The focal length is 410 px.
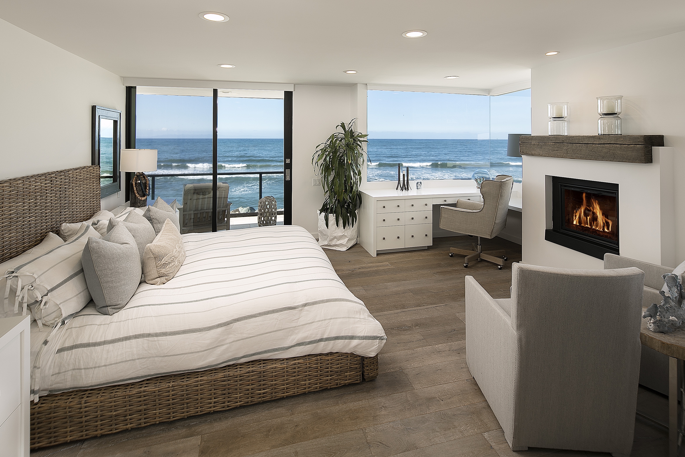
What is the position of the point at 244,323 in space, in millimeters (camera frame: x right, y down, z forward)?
(-524, 512, 2204)

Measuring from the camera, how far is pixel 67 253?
2285 millimetres

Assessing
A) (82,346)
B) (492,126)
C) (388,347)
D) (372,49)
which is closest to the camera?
(82,346)

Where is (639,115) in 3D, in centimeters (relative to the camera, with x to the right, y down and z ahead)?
(245, -93, 336)

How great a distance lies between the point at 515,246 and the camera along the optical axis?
593 cm

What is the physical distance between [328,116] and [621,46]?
11.7ft

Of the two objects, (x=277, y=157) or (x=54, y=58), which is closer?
(x=54, y=58)

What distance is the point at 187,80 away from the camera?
211 inches

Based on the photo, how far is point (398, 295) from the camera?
13.1 feet

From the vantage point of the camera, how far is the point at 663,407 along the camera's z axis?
7.13 feet

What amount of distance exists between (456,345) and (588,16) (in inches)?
94.4

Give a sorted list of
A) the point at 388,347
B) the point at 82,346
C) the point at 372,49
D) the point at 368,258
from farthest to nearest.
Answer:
the point at 368,258 → the point at 372,49 → the point at 388,347 → the point at 82,346

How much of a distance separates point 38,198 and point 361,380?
2.52 m

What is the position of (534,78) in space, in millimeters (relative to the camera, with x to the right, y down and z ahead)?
(2136, -1665, 4548)

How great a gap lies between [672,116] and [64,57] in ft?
16.3

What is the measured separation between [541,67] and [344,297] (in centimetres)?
363

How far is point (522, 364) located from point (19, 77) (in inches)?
143

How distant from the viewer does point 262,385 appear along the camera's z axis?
225 cm

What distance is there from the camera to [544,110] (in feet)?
14.5

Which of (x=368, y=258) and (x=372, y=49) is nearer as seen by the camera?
(x=372, y=49)

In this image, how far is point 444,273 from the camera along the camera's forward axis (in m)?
4.70

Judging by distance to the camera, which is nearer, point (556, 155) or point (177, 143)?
point (556, 155)

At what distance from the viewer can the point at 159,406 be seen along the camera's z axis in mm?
2076
